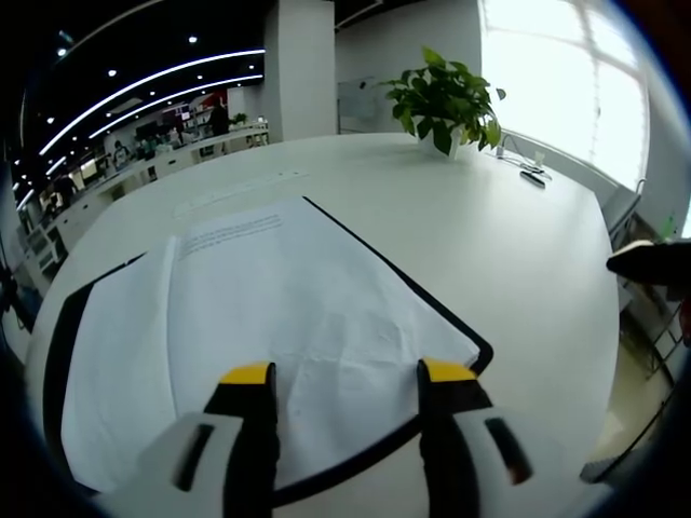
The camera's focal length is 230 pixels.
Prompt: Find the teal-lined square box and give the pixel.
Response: Not in this picture.

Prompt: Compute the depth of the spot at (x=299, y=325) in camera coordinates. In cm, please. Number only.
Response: 14.2

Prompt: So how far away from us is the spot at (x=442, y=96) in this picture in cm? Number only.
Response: 47.1

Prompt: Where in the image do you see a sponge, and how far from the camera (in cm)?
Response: Can't see any sponge.

